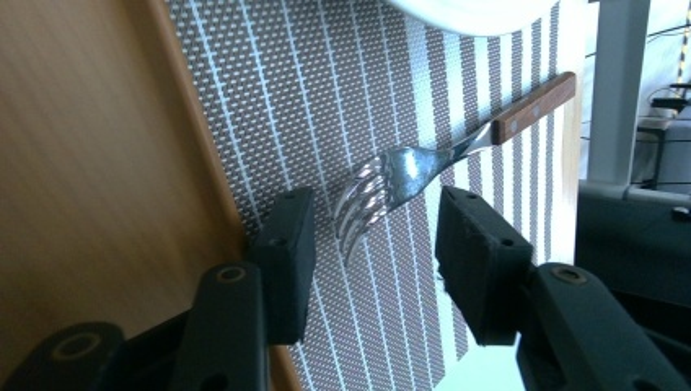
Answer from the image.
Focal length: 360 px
Going straight from the spot at (264, 65) to the tines at (367, 199) covers 2.3 inches.
Going straight from the spot at (255, 77) to the spot at (360, 347) covers 4.4 inches.
Going straight from the spot at (79, 67) to the spot at (147, 254) covers 1.6 inches.
